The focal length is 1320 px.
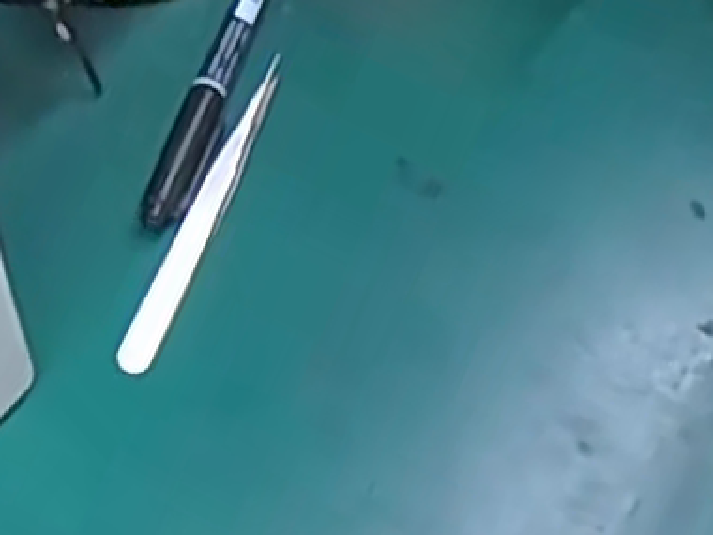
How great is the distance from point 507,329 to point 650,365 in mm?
38

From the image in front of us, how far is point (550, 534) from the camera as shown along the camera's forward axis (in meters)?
0.32

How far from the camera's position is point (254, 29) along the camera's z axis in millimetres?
398

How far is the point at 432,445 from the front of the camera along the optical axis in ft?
1.09

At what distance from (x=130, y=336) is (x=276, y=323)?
38 millimetres

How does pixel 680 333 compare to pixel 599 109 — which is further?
pixel 599 109

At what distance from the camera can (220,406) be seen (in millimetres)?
332

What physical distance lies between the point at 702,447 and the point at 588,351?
3.7cm

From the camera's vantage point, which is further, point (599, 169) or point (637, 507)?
point (599, 169)

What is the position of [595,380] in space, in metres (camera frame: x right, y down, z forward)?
(0.062, 0.029, 0.348)

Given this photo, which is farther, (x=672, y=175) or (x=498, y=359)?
(x=672, y=175)

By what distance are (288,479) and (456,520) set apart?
4.2 cm

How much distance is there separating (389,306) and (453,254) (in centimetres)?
2.8

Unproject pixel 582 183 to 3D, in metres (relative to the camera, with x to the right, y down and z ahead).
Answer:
(0.066, -0.025, 0.391)

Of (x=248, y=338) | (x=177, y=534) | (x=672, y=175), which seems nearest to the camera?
(x=177, y=534)

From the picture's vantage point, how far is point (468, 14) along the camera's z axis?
42.7 cm

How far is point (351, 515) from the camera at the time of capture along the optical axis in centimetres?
31.9

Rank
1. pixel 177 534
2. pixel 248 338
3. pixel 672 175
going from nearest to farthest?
pixel 177 534 → pixel 248 338 → pixel 672 175

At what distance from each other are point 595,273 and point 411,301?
0.05 m

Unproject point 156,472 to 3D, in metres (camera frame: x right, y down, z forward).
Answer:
(-0.049, 0.050, 0.319)

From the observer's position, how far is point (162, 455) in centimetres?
32.3

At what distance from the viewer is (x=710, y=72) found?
0.42 m

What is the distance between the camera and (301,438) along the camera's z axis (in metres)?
0.33
